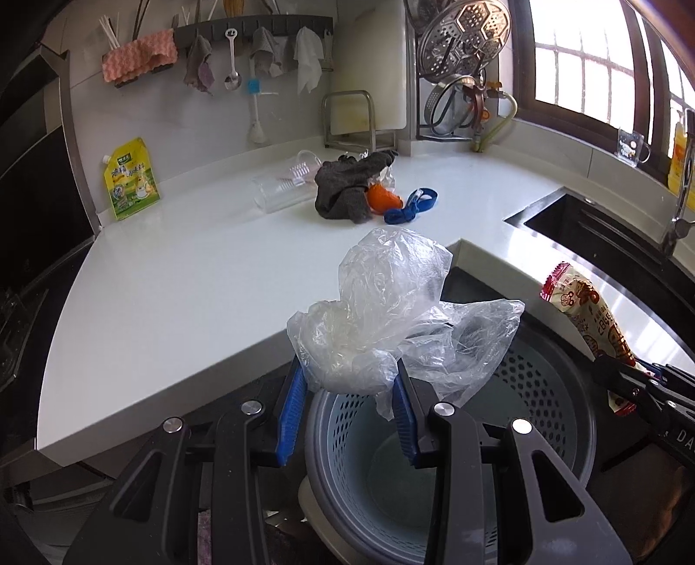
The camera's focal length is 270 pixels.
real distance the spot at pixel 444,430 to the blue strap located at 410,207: 10 in
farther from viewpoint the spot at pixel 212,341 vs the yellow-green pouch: the yellow-green pouch
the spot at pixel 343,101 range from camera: 22 in
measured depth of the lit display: no lit display visible
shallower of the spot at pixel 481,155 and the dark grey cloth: the dark grey cloth
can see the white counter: yes
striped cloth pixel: no striped cloth in this image
